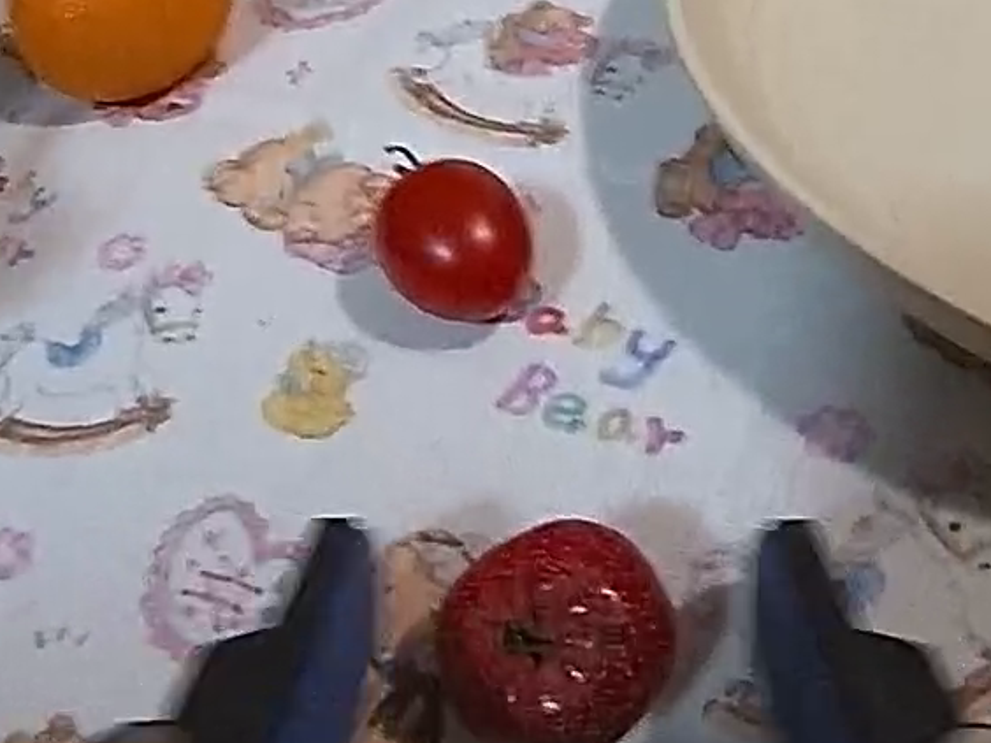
If you ran np.fliplr on the photo, which side would the teddy-bear print cloth near column 139, row 403 appear on, left or right? -> right
Before grasping, the arm should get the teddy-bear print cloth near column 139, row 403 into the image centre. Should the camera yaw left or right? -> left
